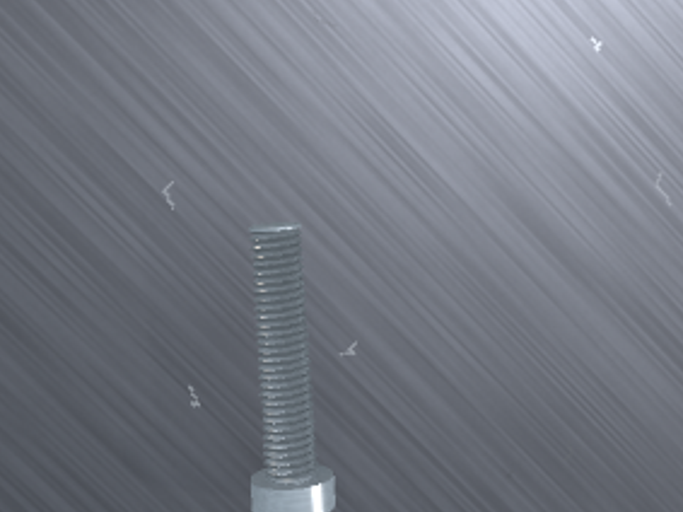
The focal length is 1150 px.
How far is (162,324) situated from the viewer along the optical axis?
0.572 ft

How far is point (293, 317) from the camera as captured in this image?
169mm

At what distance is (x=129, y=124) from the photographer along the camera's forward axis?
0.558ft

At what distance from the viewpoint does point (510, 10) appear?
178 mm

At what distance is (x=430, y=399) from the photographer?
0.600 ft

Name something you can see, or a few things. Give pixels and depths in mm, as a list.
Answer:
- bolt [285,385]: 169 mm

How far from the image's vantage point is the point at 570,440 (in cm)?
18.7

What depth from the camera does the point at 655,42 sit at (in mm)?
182
